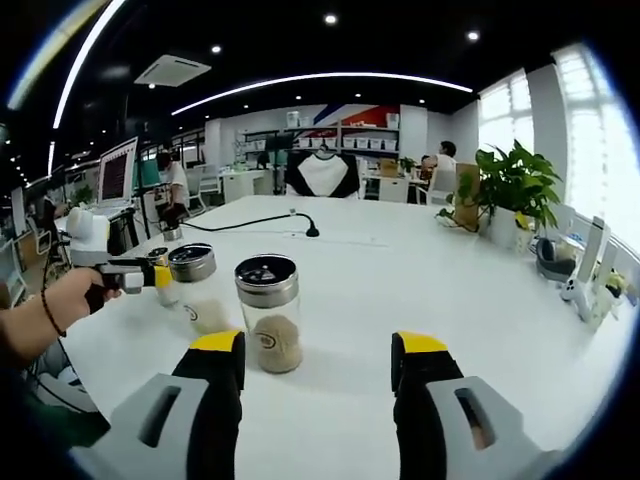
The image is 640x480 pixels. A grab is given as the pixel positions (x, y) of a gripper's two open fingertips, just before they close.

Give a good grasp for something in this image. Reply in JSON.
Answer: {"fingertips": [[228, 301], [309, 291]]}

